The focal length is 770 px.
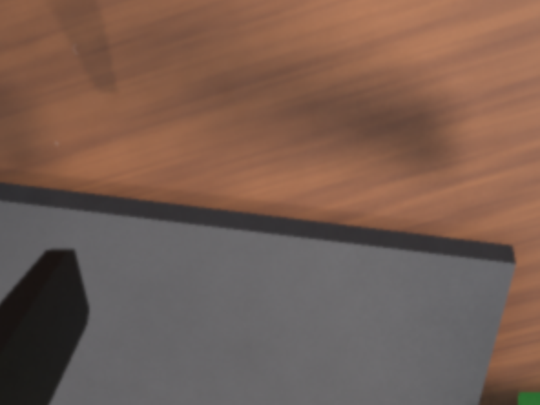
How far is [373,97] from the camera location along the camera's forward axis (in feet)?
0.454

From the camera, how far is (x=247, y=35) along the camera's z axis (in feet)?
0.444

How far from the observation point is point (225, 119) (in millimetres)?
146

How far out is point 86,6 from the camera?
0.451ft

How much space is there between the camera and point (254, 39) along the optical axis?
13.6 cm

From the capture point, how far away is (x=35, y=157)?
6.21 inches
